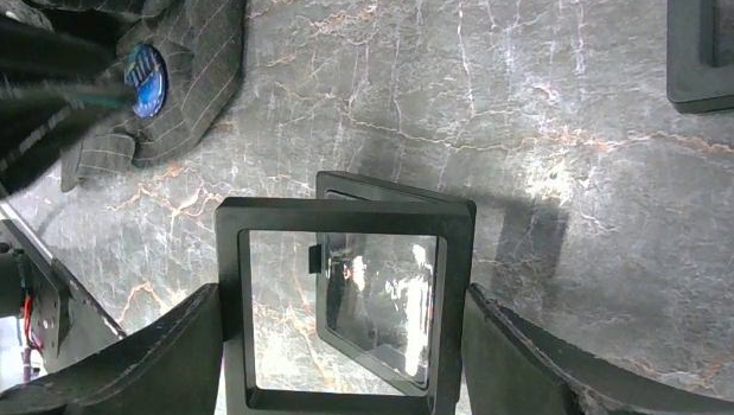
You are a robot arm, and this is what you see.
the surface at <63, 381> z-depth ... 3 inches
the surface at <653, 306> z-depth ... 5 inches
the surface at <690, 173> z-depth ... 5 inches
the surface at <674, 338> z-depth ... 5 inches
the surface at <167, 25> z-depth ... 11 inches
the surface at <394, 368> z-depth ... 6 inches
